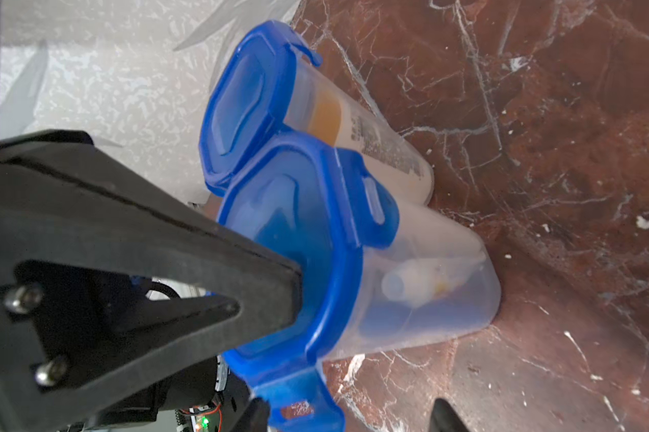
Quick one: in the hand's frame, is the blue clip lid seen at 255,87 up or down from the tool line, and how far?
It's 64mm up.
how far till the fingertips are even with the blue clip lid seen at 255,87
The blue clip lid seen at 255,87 is 119mm ahead.
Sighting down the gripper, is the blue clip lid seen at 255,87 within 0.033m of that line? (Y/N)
N
